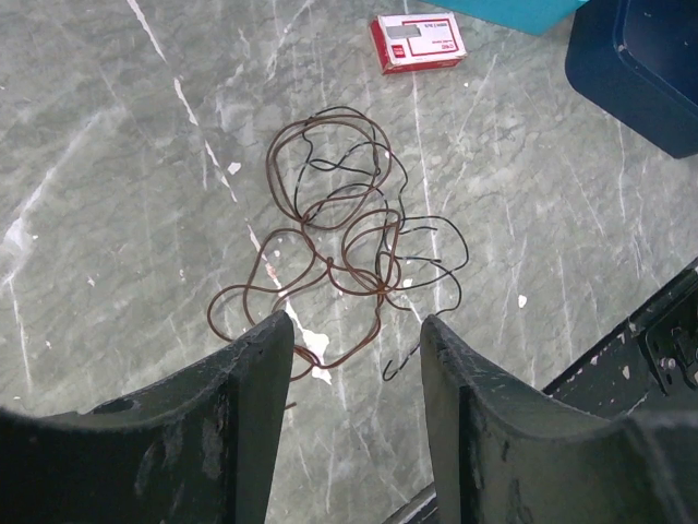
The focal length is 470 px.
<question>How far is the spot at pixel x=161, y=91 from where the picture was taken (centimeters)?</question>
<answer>approx. 29.1cm</answer>
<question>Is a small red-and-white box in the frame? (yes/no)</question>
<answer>yes</answer>
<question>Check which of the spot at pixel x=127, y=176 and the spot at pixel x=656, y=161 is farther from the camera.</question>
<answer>the spot at pixel x=656, y=161</answer>
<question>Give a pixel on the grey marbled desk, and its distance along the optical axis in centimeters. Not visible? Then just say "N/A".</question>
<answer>x=77, y=164, 27.1cm</answer>
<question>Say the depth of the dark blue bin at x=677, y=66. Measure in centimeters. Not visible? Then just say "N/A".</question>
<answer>approx. 48.7cm</answer>
